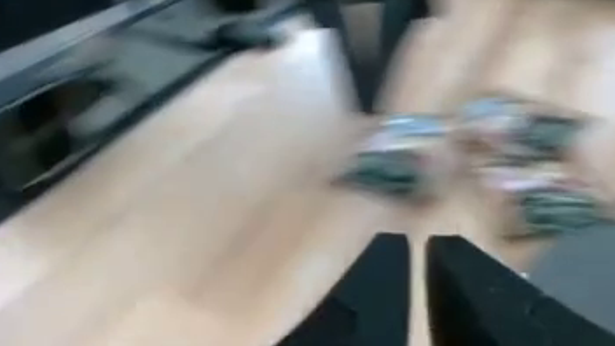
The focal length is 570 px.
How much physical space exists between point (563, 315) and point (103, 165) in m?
0.297

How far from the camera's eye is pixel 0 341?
0.237 metres

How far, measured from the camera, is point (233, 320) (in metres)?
0.239

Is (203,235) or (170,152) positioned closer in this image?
(203,235)

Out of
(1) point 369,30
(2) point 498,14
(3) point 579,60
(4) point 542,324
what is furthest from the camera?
(2) point 498,14

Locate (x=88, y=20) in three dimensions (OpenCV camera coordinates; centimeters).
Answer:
(-88.6, -62.6, 236.6)

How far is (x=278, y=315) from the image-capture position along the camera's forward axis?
0.785 feet

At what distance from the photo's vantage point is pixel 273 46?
0.437 metres

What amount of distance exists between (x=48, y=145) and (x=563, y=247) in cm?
26.0

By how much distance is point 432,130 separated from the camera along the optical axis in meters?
0.337

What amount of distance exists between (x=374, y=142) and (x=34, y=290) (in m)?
0.188

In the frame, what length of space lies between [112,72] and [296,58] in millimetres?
130

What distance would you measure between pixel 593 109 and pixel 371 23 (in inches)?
7.43

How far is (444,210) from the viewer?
0.284 m

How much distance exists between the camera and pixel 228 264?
0.263 m

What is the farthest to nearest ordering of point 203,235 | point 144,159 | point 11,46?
point 11,46 > point 144,159 > point 203,235

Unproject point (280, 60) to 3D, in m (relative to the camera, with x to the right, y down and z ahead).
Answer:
(-0.019, -0.084, 0.422)

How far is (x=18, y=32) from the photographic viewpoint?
211.4 cm

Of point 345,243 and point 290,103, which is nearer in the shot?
point 345,243

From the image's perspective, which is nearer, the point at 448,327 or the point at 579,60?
the point at 448,327

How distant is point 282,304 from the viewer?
243 millimetres

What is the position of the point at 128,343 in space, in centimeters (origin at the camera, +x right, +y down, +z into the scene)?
(-7.0, 6.7, 23.3)

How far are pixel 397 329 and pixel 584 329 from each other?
0.022 m
